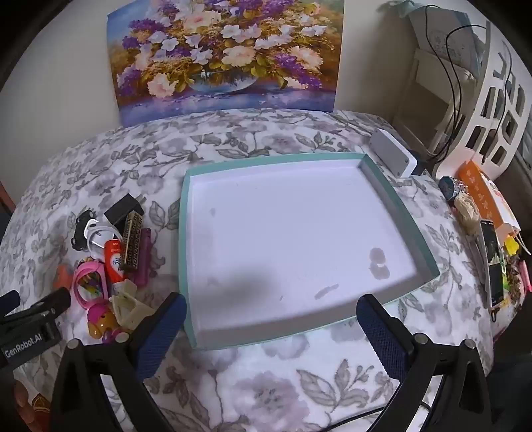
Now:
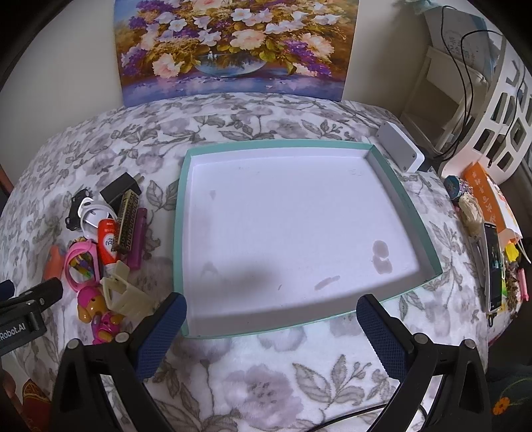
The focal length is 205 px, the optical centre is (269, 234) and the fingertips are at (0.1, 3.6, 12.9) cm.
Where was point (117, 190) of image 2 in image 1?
[121, 211]
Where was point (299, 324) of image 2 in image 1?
[301, 332]
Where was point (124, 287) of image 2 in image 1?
[133, 304]
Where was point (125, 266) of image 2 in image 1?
[132, 283]
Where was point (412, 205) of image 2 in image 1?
[406, 210]
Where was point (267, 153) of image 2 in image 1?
[264, 169]
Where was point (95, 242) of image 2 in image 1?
[102, 262]
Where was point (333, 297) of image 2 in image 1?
[333, 304]
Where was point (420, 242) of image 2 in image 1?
[416, 245]
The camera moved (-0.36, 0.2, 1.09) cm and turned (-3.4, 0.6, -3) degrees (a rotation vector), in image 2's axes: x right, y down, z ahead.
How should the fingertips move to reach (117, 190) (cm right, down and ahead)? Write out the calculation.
In image 1: (121, 211)
Lens distortion: too large to triangulate
Depth by eye ≈ 20.7 cm
Right of the camera ≈ -19.7 cm
Down from the camera ≈ -5.7 cm
Offset = (right, down, depth) − fingertips = (-19.7, -5.7, 20.7) − (0.1, 3.6, 12.9) = (-19.8, -9.3, 7.8) cm
Between the fingers? no
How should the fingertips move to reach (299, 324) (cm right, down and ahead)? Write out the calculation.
In image 1: (301, 332)
Lens distortion: small
Corrected for the turn = (301, 332) rotated by (3.4, -0.6, 3) degrees = (293, 319)
Parallax in x = 293 − 299 = -6 px, too small to triangulate
Depth by eye ≈ 16.1 cm
Right of the camera ≈ 2.6 cm
Down from the camera ≈ 7.7 cm
Offset = (right, down, depth) − fingertips = (2.6, 7.7, 16.1) − (0.1, 3.6, 12.9) = (2.5, 4.1, 3.2) cm
Between the fingers? no
